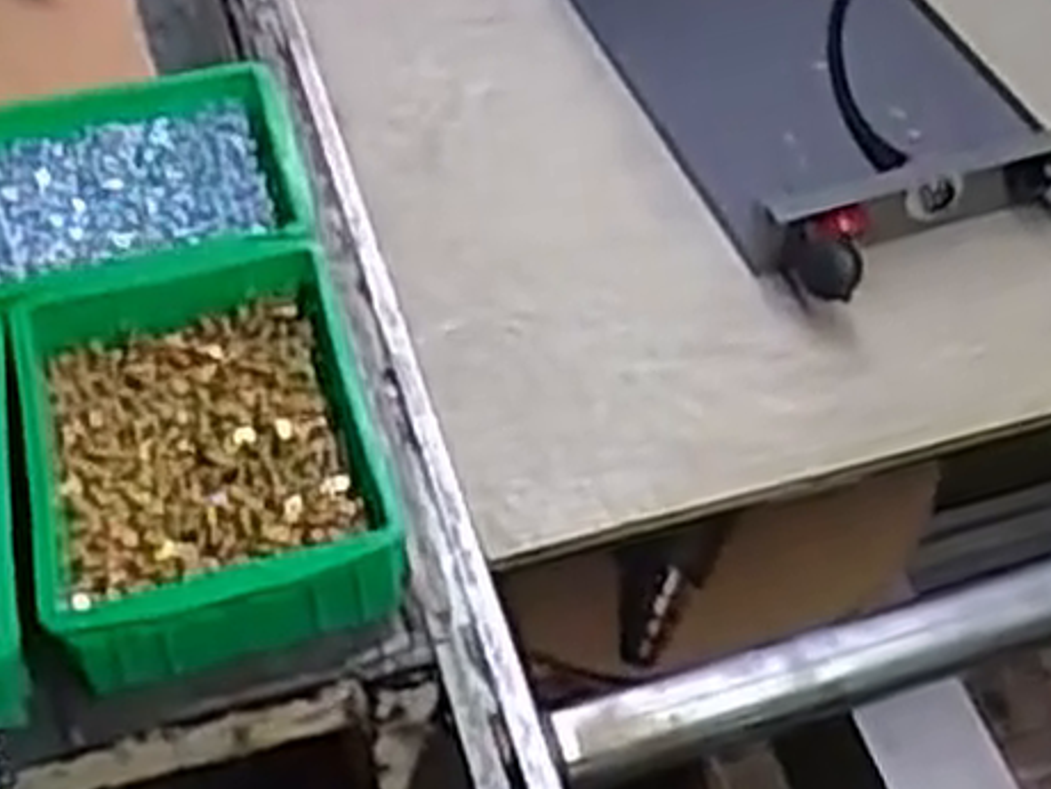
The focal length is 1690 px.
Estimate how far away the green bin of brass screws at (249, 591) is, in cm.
93.3
